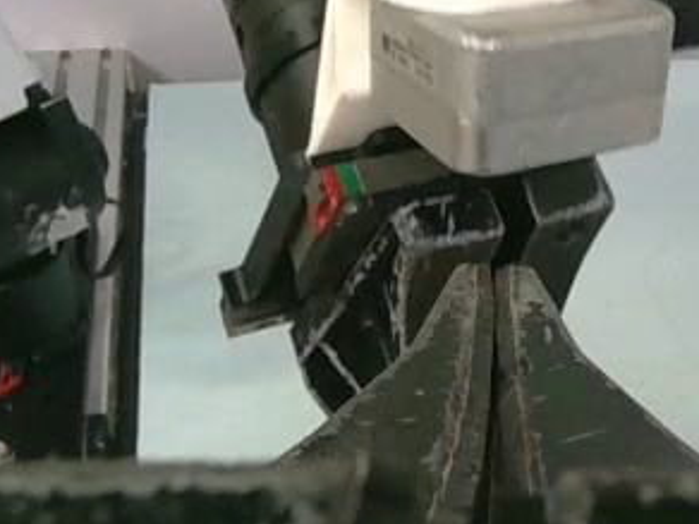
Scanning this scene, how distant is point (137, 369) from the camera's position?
22.88 inches

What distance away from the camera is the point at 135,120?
780 millimetres

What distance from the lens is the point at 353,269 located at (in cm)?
23.6

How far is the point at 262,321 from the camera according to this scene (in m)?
0.278

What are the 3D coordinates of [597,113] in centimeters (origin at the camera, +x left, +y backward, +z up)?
(-4.1, -16.5, 2.4)

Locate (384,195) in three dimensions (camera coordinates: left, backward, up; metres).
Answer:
(-0.008, -0.207, 0.014)

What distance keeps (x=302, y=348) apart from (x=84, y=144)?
0.890ft

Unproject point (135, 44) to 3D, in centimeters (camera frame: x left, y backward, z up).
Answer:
(16.7, -83.8, 17.4)

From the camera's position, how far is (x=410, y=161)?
210 millimetres

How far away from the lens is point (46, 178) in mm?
501

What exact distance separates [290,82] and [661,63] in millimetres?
112

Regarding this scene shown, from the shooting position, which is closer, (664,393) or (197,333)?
(664,393)

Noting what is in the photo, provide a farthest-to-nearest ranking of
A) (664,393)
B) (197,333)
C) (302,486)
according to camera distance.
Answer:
(197,333) → (664,393) → (302,486)

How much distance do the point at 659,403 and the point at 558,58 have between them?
1.430ft

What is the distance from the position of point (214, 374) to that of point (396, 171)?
386 millimetres

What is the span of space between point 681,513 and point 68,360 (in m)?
0.565

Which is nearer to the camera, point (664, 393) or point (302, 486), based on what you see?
point (302, 486)

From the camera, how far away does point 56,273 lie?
0.540 meters

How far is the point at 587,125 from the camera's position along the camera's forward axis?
16.6 cm

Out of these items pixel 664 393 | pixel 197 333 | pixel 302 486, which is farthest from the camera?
pixel 197 333

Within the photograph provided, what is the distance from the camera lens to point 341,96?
0.653ft

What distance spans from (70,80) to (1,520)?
79.8cm
